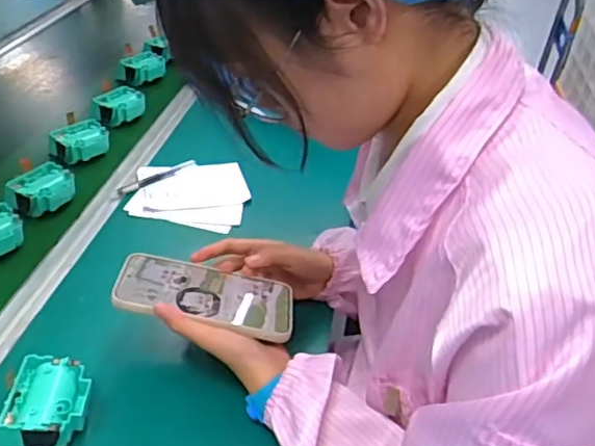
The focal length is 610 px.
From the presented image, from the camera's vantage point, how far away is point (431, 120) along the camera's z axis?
1.359ft

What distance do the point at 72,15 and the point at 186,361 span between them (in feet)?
4.206

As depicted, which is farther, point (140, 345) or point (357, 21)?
point (140, 345)

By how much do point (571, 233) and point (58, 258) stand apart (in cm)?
54.8

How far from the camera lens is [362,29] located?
0.377 m

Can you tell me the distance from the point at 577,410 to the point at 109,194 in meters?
0.624

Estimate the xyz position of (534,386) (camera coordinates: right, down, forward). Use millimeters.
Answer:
(125, 87, 351)

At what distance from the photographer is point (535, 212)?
374 millimetres

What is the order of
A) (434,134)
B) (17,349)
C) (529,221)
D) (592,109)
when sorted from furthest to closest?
(592,109) → (17,349) → (434,134) → (529,221)

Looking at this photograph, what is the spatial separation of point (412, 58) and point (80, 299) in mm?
439

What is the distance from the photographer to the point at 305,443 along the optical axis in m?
0.482

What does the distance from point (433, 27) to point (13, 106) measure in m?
1.034

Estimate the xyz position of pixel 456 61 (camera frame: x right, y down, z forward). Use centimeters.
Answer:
(10.5, -10.8, 42.1)

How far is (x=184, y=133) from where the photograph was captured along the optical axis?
941mm

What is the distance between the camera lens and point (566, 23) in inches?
94.85

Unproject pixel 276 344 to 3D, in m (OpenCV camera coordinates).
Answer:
(-0.021, 0.111, 0.566)

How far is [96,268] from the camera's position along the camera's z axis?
694 millimetres

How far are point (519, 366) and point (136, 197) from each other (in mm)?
576

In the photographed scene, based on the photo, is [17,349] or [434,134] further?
[17,349]

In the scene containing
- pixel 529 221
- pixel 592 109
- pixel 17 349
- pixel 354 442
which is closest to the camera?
pixel 529 221

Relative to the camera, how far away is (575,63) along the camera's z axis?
6.679ft

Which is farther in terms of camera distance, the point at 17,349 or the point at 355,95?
the point at 17,349

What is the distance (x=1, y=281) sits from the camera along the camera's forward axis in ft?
2.320
